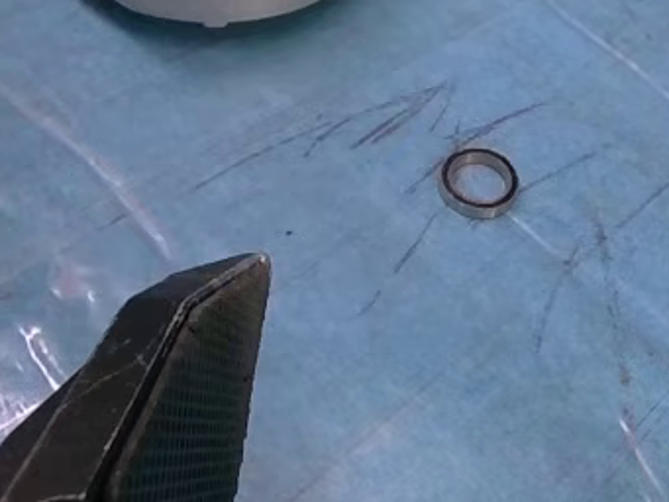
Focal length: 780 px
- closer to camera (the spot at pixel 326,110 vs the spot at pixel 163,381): The spot at pixel 163,381
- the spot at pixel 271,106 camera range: 207 mm
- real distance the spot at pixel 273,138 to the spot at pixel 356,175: 24 mm
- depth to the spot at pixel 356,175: 196 mm
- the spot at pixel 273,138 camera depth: 202 mm
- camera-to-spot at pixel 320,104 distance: 209 mm
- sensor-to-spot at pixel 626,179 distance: 200 mm
